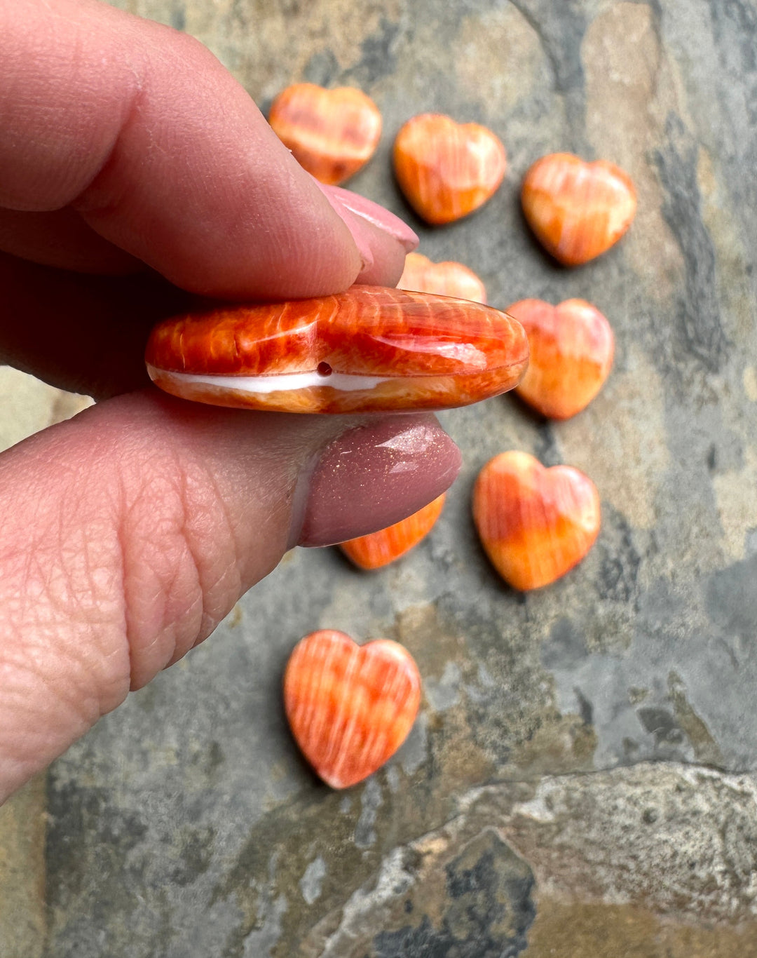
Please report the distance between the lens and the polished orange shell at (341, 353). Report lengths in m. Around 0.097 metres.
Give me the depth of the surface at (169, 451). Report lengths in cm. Around 10.6 centimetres.
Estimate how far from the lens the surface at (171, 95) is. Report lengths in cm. Around 10.0 centimetres.
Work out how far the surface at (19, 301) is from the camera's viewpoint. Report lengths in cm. Around 12.6 centimetres.
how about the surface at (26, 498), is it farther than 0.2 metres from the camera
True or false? False.
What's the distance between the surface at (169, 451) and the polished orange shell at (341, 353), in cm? Around 1.8 centimetres.
